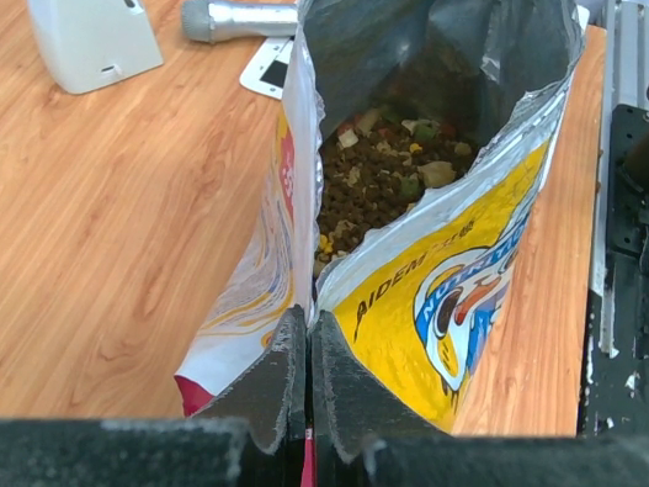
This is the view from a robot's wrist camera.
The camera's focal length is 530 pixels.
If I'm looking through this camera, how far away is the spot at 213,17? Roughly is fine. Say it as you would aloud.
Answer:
Fifty-seven centimetres.
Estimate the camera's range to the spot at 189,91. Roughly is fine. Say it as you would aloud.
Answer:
Fifty-six centimetres.
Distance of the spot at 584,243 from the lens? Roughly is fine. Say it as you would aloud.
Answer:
Fifty-one centimetres.
